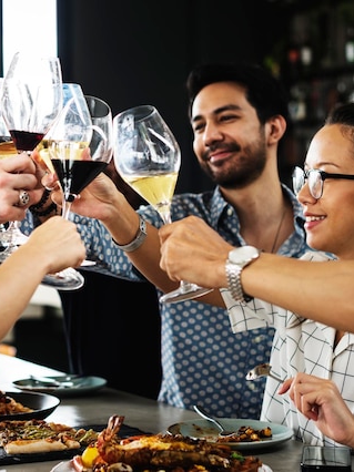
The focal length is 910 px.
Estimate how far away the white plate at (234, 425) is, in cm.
194.1
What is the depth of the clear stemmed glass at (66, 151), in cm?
159.6
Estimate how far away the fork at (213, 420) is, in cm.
200.2
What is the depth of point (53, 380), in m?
2.658
